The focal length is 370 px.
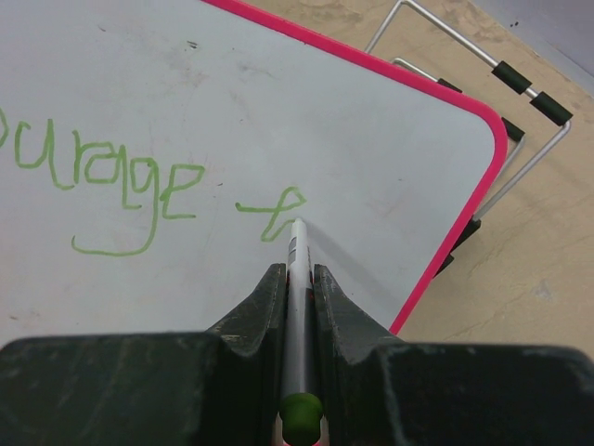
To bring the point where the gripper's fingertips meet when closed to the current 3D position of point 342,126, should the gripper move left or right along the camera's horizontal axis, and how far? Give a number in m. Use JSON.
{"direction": "right", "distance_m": 0.020}

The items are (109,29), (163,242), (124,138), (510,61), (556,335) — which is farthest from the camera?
(510,61)

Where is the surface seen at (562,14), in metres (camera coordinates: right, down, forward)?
(0.257, -0.213, 0.359)

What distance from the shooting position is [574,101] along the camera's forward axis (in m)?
0.35

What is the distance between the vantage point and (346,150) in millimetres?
183

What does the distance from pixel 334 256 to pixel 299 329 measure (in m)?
0.11

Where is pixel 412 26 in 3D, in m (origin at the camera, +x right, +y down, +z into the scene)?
(0.114, -0.214, 0.383)

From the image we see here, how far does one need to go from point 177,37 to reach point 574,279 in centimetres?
34.8

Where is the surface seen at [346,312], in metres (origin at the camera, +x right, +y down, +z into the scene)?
(0.011, 0.022, 0.097)

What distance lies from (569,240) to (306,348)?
12.66 inches

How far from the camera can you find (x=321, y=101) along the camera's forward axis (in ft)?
0.57

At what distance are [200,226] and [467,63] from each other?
0.32m

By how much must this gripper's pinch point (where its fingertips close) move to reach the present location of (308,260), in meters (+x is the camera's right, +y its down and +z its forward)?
(0.003, -0.005, 0.004)

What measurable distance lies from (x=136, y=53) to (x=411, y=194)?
152mm

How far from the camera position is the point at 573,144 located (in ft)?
1.11

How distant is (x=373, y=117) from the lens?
0.575 ft

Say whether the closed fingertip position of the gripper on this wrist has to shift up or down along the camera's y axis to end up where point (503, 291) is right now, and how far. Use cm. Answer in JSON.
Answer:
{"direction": "down", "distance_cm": 3.6}

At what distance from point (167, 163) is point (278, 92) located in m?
0.07

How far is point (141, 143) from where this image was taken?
19.1 cm

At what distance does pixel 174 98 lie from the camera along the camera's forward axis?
18.0cm

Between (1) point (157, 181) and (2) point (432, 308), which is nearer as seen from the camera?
(1) point (157, 181)

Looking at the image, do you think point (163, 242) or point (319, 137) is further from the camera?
point (163, 242)

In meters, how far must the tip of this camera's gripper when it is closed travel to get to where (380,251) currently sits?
0.07

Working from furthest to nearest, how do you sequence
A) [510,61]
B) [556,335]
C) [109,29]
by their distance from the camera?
[510,61], [556,335], [109,29]

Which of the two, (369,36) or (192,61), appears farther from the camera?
(369,36)

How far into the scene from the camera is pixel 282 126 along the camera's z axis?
181 mm

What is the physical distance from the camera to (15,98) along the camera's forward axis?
186mm
